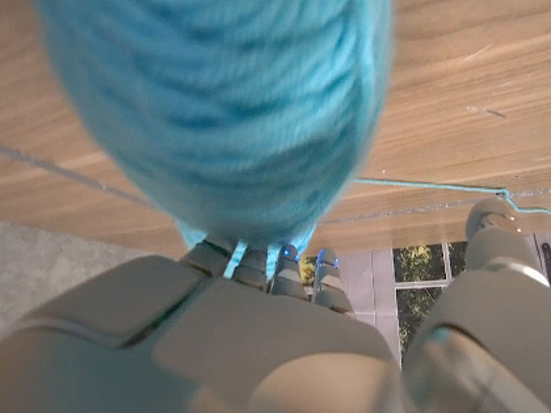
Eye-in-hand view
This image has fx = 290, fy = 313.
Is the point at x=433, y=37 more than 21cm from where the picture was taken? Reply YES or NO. NO
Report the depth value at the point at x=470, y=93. 14.2cm
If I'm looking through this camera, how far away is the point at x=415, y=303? 57.5cm
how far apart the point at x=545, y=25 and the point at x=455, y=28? 3.7cm
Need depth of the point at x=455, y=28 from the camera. 11.1cm
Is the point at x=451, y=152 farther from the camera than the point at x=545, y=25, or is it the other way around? the point at x=451, y=152
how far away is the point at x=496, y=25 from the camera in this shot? 10.8cm
